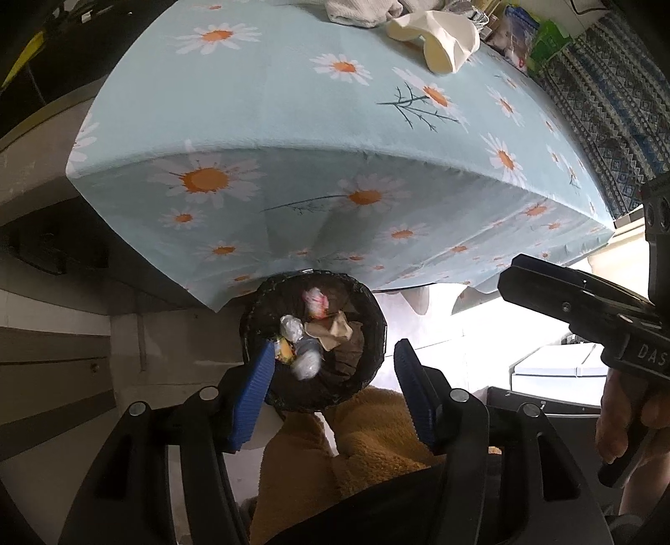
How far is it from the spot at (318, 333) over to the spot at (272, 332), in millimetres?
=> 93
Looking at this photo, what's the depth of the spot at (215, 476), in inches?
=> 1.7
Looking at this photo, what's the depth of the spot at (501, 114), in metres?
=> 0.187
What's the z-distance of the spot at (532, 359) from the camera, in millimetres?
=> 1222
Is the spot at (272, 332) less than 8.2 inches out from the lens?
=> Nope
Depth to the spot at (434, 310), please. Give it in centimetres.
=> 114.2
